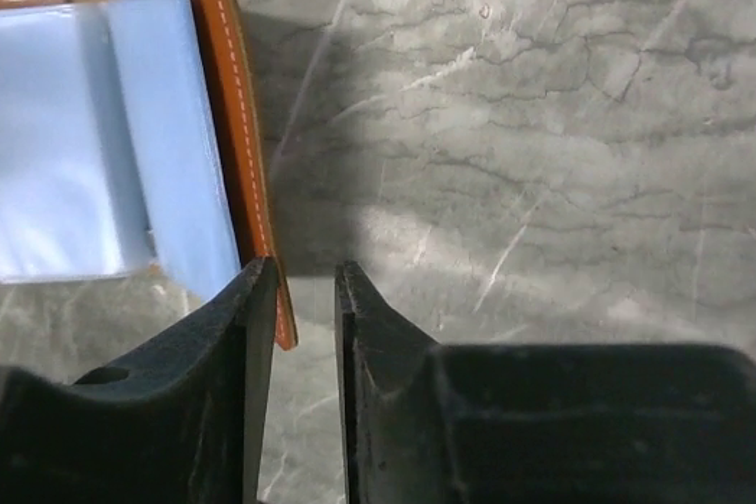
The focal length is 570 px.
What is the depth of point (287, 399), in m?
0.216
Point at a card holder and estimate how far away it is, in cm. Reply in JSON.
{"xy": [25, 88], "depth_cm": 18.5}
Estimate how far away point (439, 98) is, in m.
0.156
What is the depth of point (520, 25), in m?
0.142
